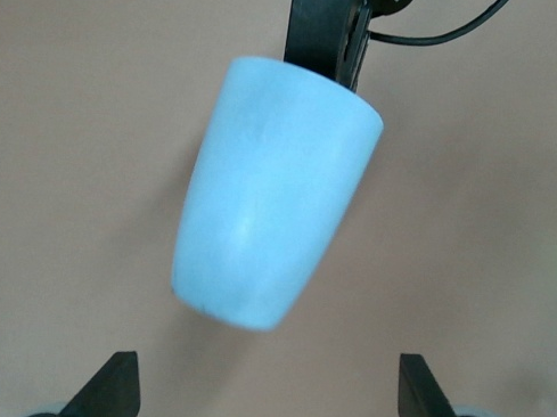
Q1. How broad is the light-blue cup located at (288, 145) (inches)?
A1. ~3.1 in.

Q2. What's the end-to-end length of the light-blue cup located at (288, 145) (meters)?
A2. ~0.123 m.

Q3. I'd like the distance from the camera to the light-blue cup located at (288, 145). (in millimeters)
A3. ~208 mm.

